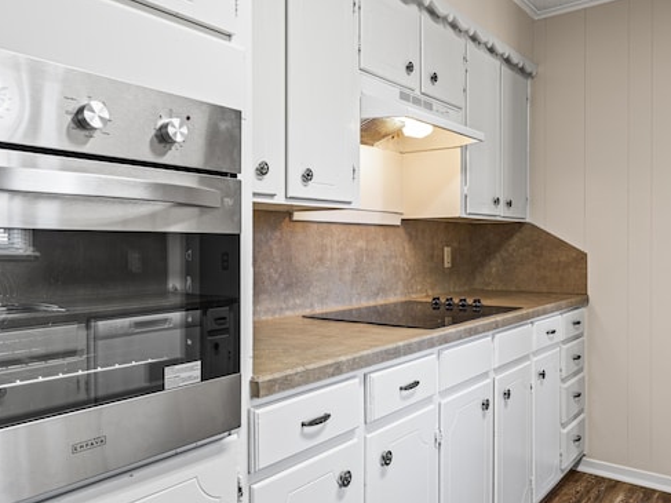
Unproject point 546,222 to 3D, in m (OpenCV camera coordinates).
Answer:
(1.22, -0.17, 3.49)

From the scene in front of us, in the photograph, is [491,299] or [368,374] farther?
[491,299]

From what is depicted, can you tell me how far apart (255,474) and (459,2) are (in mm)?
2295

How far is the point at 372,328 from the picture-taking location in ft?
6.65

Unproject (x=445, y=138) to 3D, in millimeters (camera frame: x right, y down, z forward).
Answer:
(464, -477, 2534)

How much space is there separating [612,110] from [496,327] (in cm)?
166

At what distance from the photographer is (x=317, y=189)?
6.29 ft

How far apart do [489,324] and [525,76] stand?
1803 mm

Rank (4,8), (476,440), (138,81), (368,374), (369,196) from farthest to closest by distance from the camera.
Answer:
1. (369,196)
2. (476,440)
3. (368,374)
4. (138,81)
5. (4,8)

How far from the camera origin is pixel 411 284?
10.4ft

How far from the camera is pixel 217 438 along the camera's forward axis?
3.97 ft

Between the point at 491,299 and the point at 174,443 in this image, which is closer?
the point at 174,443

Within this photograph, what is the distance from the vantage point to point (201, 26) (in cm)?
119

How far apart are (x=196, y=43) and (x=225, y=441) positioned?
0.80 meters

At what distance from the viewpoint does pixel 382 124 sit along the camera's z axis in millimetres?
2226

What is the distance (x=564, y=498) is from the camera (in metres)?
3.00

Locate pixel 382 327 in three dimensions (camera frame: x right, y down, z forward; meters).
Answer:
(0.16, 0.26, 2.07)

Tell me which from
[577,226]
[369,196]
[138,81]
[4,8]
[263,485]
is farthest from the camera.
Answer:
[577,226]

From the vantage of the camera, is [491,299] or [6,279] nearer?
[6,279]

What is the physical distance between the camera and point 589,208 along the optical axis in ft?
11.0

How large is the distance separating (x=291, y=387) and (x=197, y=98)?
0.67 metres

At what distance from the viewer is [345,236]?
2660 mm

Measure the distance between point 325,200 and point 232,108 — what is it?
768 millimetres
